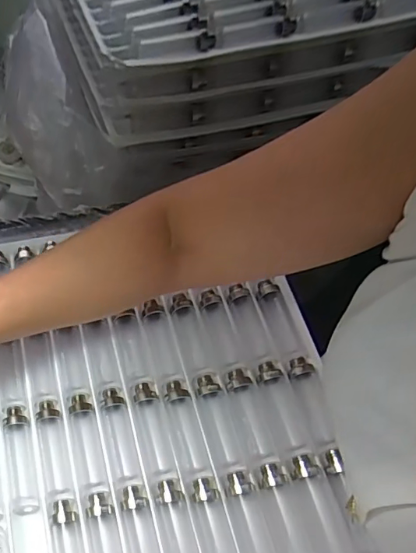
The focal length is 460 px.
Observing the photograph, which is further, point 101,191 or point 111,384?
point 101,191

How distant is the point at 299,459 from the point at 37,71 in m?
0.505

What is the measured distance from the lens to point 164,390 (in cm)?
38.0

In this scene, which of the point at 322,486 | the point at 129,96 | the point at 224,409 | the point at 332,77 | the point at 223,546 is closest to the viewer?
the point at 223,546

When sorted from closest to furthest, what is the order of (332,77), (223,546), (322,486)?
(223,546)
(322,486)
(332,77)

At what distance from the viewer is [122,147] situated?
1.859 ft

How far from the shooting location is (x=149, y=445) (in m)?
0.343

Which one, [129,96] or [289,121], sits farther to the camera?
[289,121]

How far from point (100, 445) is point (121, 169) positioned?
0.342 meters

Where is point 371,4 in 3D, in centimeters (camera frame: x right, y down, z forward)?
(14.2, -24.7, 59.1)

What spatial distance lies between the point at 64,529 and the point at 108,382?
125 mm

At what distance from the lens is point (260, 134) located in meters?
0.631

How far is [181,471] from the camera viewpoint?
0.335m

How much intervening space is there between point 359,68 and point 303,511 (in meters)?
0.486

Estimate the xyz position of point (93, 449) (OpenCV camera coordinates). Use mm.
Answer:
(-88, 137, 334)

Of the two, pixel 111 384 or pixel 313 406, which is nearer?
pixel 111 384

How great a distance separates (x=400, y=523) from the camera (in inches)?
10.73

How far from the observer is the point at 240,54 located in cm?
55.3

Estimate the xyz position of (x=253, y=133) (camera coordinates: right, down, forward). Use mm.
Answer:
(40, -152, 626)

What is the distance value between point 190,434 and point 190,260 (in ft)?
0.438

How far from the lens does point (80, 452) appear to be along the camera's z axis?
13.02 inches

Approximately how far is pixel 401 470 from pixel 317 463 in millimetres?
100

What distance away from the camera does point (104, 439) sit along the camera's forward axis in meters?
0.339
